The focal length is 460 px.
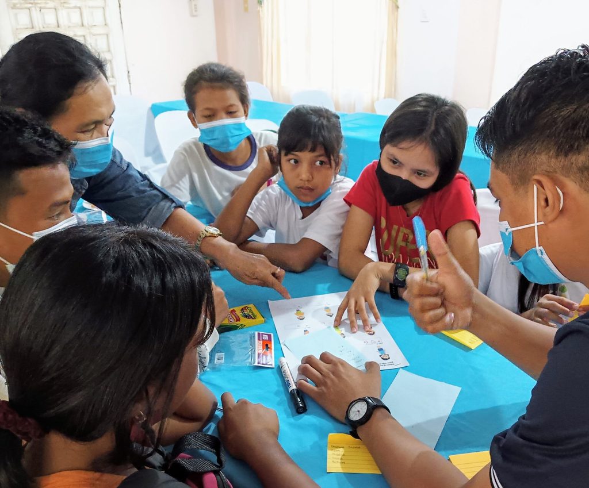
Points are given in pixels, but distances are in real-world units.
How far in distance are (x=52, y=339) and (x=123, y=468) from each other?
0.79ft

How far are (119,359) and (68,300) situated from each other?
0.10 m

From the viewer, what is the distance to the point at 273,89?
5547mm

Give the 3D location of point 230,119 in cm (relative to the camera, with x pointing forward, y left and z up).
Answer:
(206, 29, 55)

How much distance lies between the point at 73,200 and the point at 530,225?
131 cm

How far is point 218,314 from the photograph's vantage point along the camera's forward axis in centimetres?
115

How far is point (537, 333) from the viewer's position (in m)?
0.98

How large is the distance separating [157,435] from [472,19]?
4315 millimetres

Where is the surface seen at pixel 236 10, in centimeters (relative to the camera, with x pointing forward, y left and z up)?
(577, 73, 292)

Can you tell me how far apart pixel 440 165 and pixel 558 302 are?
526 millimetres

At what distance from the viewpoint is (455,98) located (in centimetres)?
432

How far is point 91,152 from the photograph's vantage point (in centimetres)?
141

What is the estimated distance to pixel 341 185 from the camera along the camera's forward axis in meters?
1.80

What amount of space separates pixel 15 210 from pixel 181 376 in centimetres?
62

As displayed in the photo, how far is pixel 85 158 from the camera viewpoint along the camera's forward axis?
1.41m

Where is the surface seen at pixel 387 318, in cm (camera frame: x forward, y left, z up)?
(127, -26, -20)

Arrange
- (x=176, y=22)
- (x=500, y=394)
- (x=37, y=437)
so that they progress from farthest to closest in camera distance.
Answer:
(x=176, y=22), (x=500, y=394), (x=37, y=437)

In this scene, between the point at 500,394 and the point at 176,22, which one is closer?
the point at 500,394

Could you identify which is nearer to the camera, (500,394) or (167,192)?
(500,394)

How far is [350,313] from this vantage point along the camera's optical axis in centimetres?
124

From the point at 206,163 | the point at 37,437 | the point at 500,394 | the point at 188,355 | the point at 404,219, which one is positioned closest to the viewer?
the point at 37,437

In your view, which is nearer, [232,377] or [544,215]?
[544,215]

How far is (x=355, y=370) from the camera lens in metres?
1.00
